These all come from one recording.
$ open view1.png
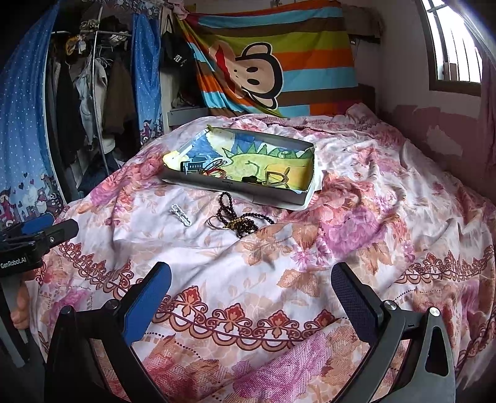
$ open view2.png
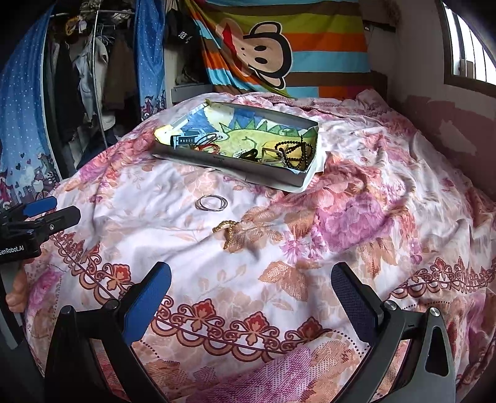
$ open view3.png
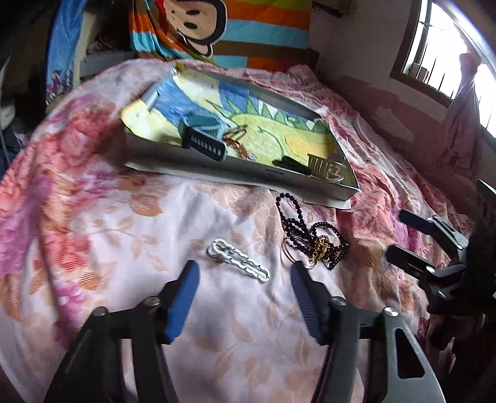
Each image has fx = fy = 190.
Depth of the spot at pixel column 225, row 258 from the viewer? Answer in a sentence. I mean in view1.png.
It's 22.3 centimetres away.
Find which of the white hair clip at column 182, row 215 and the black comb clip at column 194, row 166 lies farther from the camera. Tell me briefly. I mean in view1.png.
The black comb clip, I'd say.
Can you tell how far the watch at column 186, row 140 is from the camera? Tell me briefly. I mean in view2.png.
36.7 centimetres from the camera.
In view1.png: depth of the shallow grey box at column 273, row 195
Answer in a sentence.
I'd say 38.3 centimetres.
